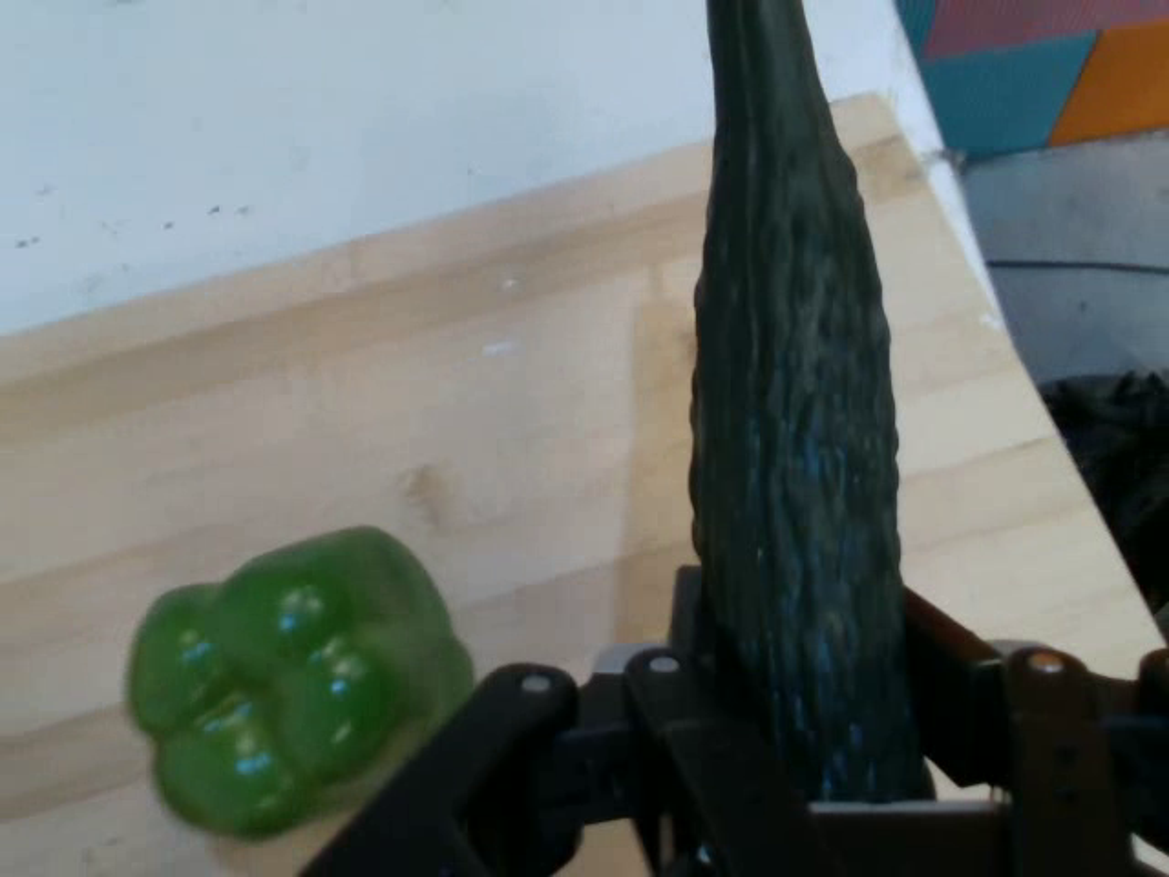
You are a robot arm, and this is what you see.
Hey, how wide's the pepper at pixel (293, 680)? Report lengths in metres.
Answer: 0.079 m.
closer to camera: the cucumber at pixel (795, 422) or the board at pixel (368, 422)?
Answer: The cucumber.
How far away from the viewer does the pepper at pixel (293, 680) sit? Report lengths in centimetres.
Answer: 24.4 cm.
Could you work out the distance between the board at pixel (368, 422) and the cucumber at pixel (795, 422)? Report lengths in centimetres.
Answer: 23.1 cm.
